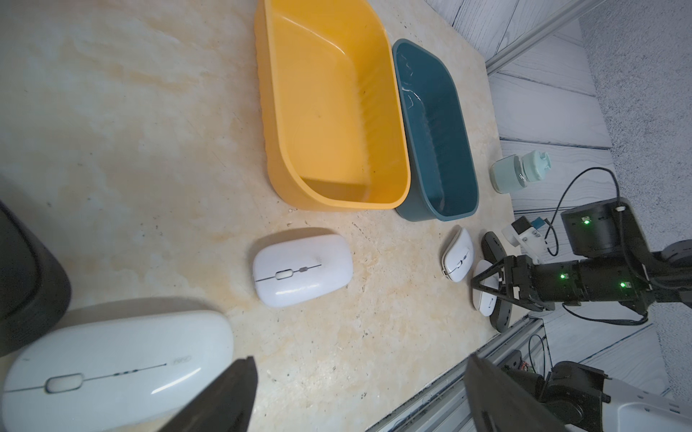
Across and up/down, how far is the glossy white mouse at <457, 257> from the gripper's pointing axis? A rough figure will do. right 7 in, then down 6 in
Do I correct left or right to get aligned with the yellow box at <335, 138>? left
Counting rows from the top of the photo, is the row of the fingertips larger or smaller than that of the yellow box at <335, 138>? larger
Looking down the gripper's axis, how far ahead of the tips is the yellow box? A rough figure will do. 10 in
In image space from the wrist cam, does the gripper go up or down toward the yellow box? up
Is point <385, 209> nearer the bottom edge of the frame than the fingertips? no
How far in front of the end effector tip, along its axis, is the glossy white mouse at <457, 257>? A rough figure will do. 12 in
